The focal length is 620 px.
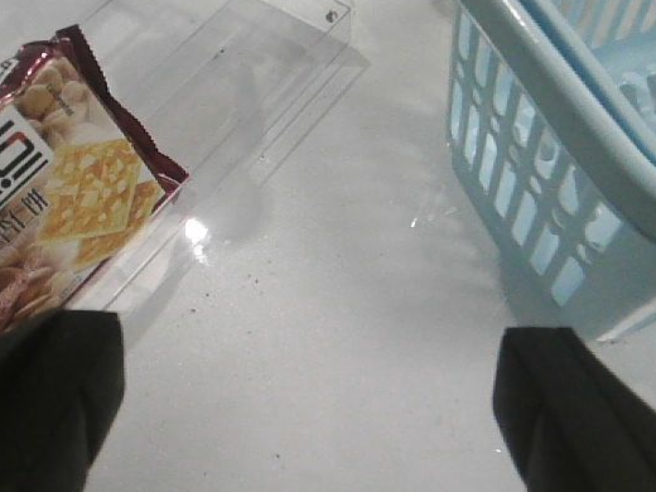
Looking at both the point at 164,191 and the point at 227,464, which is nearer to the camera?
the point at 227,464

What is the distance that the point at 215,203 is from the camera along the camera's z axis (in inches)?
15.79

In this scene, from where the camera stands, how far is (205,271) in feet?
1.248

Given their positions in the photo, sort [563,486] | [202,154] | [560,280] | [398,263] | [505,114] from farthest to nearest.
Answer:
[202,154], [398,263], [560,280], [505,114], [563,486]

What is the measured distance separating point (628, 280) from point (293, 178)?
217 millimetres

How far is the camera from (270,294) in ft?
1.223

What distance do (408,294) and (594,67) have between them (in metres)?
0.192

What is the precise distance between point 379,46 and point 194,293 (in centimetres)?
22.9

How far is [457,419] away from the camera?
0.338 metres

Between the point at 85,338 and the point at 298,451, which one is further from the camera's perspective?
the point at 298,451

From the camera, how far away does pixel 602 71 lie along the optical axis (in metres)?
0.203

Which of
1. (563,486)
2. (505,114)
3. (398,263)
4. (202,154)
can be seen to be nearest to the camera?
(563,486)

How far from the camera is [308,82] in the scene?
0.444 metres

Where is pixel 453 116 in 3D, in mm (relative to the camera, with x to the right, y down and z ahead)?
(75, -78, 370)

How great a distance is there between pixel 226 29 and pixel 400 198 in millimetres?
197

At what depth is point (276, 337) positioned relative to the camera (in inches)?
14.21

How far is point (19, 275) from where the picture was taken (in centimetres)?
31.7

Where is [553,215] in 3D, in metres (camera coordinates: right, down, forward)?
(0.106, -0.015, 0.292)

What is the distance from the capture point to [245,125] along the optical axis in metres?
0.428

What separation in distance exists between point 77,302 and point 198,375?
0.273ft

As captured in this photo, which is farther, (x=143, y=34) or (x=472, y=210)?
(x=143, y=34)

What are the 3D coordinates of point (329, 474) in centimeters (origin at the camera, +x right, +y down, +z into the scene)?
(0.1, 11.9, 32.8)

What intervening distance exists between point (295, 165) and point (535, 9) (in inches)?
8.65
